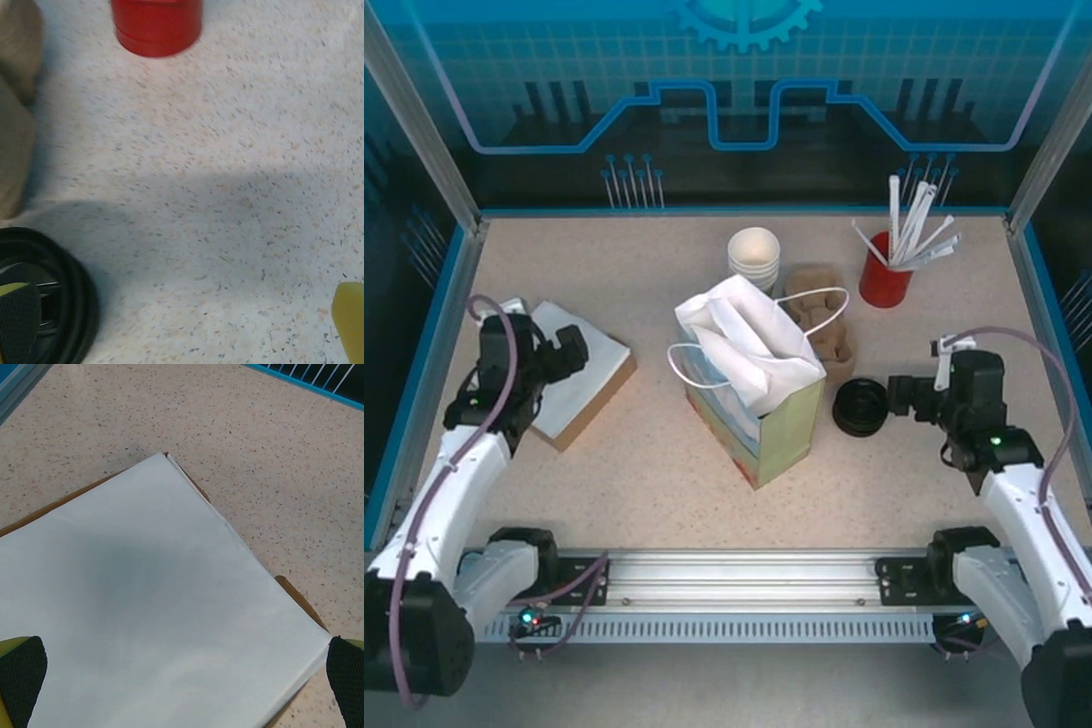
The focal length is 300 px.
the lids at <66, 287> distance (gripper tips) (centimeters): 8.5
